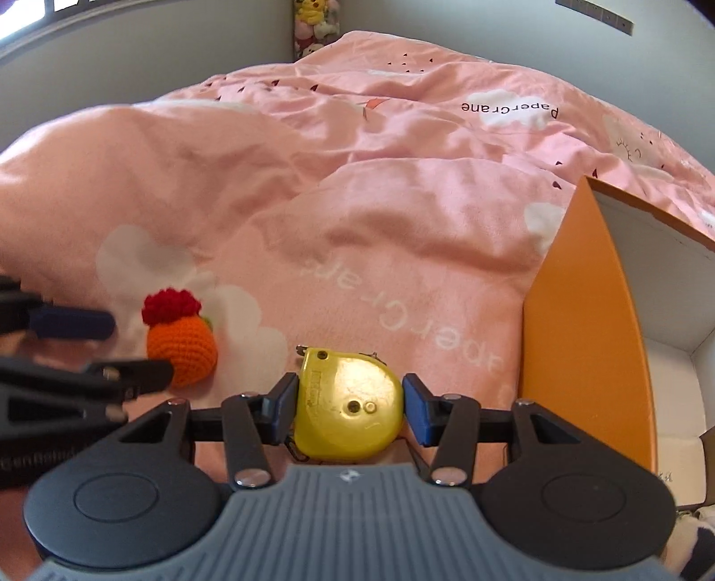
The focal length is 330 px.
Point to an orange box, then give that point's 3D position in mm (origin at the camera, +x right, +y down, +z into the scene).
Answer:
(586, 322), at (106, 10, 125)

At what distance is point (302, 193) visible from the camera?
27.3 cm

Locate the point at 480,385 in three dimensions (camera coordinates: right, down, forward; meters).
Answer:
(0.074, 0.049, 0.179)

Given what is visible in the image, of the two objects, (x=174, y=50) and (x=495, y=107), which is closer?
(x=495, y=107)

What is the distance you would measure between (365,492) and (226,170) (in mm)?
263

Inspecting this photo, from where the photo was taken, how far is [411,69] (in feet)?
2.343

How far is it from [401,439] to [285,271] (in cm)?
13.3

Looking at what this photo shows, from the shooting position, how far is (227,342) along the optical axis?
0.616ft

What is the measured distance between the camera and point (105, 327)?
15.3 centimetres

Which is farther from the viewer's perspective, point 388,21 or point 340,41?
point 388,21

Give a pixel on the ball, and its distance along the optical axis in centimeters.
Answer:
(180, 342), 16.1 centimeters

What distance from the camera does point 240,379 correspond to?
17.3 cm

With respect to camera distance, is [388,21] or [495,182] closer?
[495,182]

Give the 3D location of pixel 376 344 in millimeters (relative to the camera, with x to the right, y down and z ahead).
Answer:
(14, 25, 188)

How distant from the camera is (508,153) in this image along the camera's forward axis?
368mm

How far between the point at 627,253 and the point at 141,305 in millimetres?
335

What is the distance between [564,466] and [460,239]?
0.205 meters

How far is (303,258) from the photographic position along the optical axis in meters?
0.229

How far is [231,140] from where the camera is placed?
0.250m

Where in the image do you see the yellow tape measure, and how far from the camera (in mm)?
(346, 413), 131 mm
